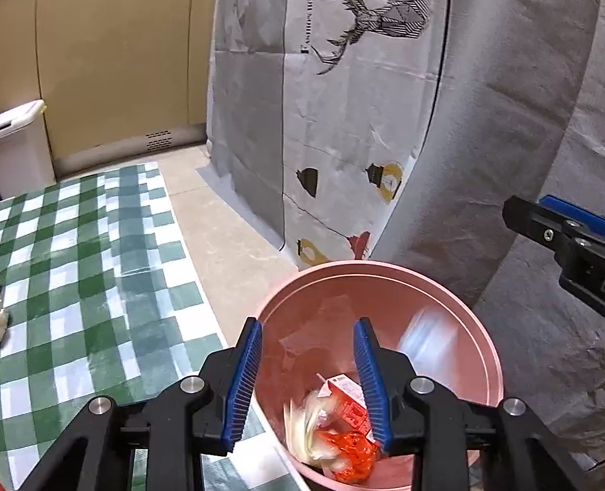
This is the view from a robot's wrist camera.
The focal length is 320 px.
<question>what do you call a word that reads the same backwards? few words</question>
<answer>A palindrome</answer>
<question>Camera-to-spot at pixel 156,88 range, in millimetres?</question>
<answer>Roughly 944 millimetres.</answer>
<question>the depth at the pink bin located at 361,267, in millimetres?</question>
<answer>Roughly 353 millimetres.</answer>
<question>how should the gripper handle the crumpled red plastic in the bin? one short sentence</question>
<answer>Pinch it gently from above and lift slowly so it doesn't snag or tear.</answer>
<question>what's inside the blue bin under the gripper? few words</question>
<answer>The bin's pink; it has trash in it.</answer>
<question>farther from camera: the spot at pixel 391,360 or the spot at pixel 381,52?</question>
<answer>The spot at pixel 381,52.</answer>
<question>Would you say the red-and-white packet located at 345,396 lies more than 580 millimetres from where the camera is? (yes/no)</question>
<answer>No.</answer>
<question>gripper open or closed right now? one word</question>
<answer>Open</answer>
